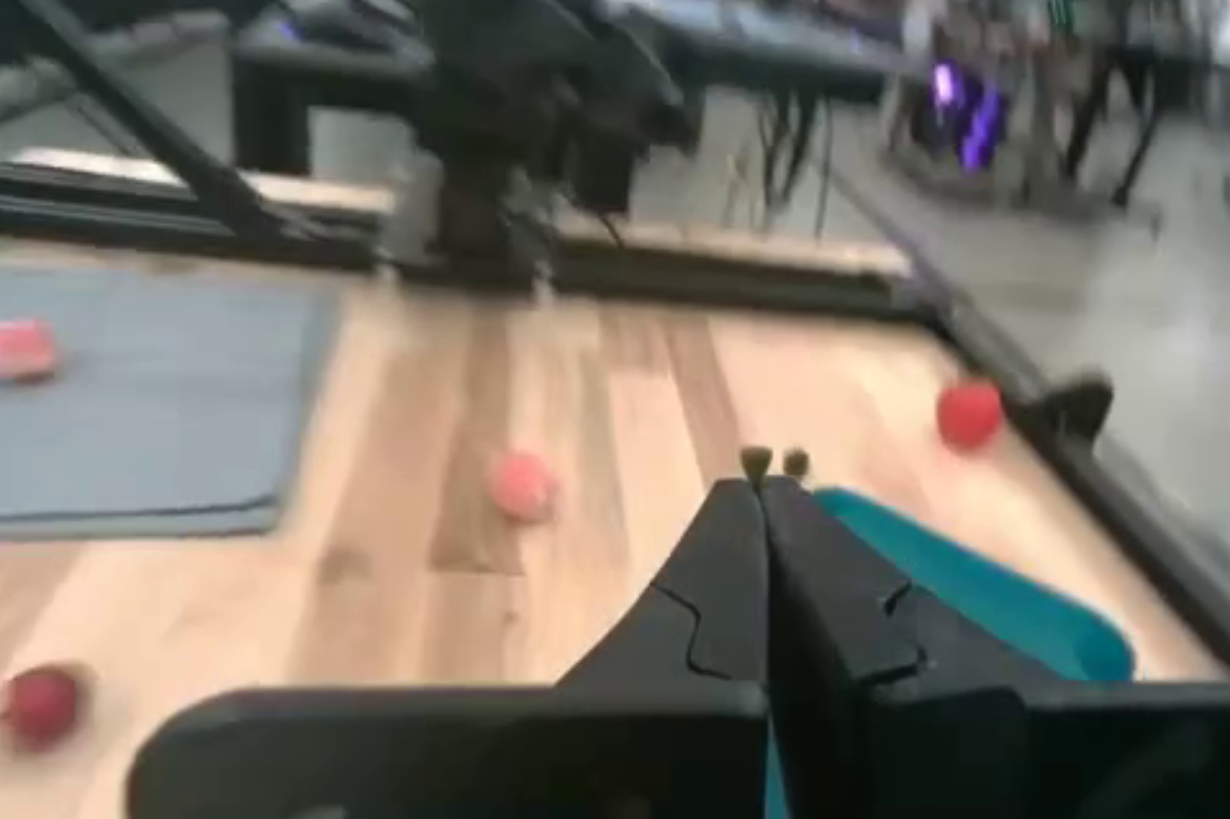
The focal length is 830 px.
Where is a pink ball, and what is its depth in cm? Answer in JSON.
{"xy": [519, 481], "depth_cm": 38.1}
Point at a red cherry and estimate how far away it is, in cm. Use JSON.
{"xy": [969, 401], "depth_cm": 51.5}
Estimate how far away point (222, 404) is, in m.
0.411
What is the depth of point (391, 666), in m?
0.304
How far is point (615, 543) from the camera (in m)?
0.386
